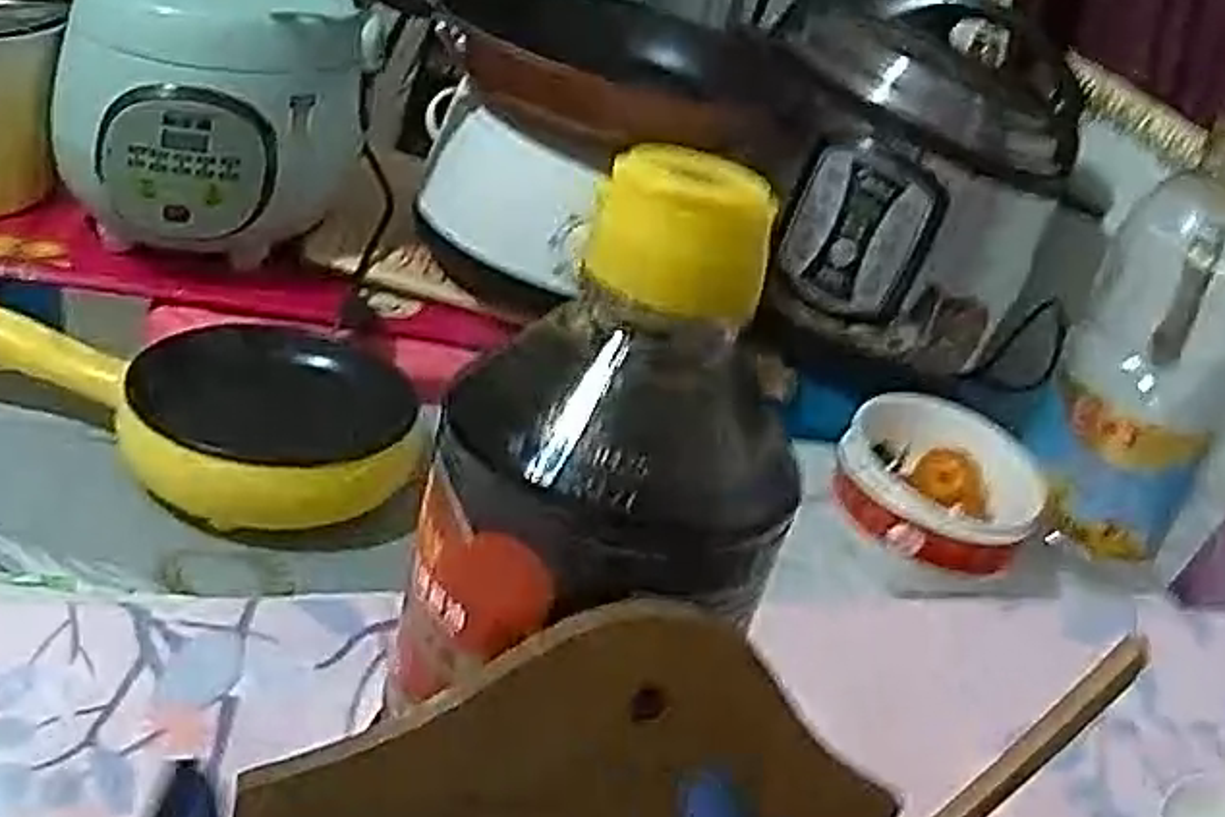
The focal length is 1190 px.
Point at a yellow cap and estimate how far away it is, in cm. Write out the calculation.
Pixel: (684, 226)
Edge pixels: (595, 210), (767, 253)
Apparent size = sqrt((767 - 595)^2 + (253 - 210)^2) = 177 px
Actual size ≈ 3.3 cm
Distance from the camera = focal length * actual size / apparent size = 1190 * 3.3 / 177 = 22.2 cm
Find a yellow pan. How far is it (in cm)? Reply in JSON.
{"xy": [244, 427], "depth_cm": 56.0}
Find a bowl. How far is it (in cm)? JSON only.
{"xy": [953, 549], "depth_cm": 57.7}
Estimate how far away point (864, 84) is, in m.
0.77
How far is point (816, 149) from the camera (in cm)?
78.2
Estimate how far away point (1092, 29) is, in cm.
82.7
